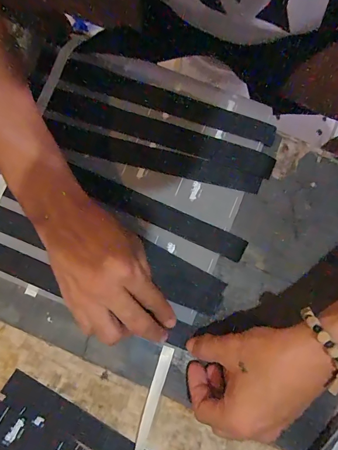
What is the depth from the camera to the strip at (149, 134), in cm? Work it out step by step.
Opposite edges: (50, 101), (272, 168)
True size parallel to the image plane ≈ 25.8 cm
Size in pixels = sqrt((272 - 50)^2 + (168 - 101)^2) = 232 px
Focal length ≈ 330 px
Distance = focal length * true size / size in pixels = 330 * 25.8 / 232 = 36.7 cm
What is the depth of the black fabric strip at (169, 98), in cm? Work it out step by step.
Opposite edges: (64, 67), (274, 137)
True size parallel to the image plane ≈ 24.9 cm
Size in pixels = sqrt((274 - 64)^2 + (137 - 67)^2) = 221 px
Distance = focal length * true size / size in pixels = 330 * 24.9 / 221 = 37.2 cm
